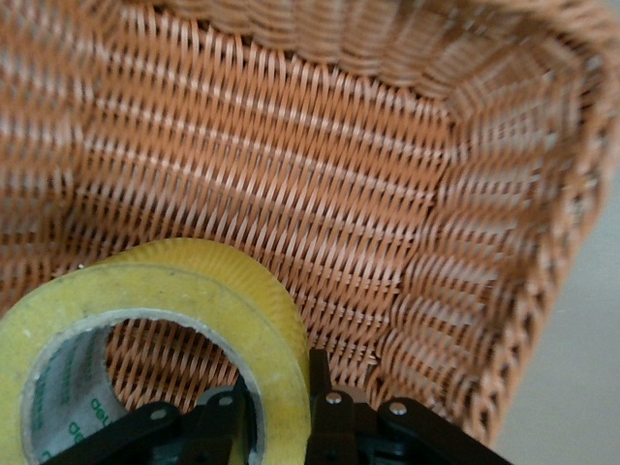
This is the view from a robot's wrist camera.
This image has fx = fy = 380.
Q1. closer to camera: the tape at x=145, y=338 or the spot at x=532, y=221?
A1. The closer one is the spot at x=532, y=221.

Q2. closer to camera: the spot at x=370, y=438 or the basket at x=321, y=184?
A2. The closer one is the spot at x=370, y=438.

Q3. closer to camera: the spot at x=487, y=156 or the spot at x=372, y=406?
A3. The closer one is the spot at x=487, y=156.

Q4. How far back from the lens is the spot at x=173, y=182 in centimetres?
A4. It's about 18.3 cm away.

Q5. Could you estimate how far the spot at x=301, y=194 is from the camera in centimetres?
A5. Depth: 18.5 cm.

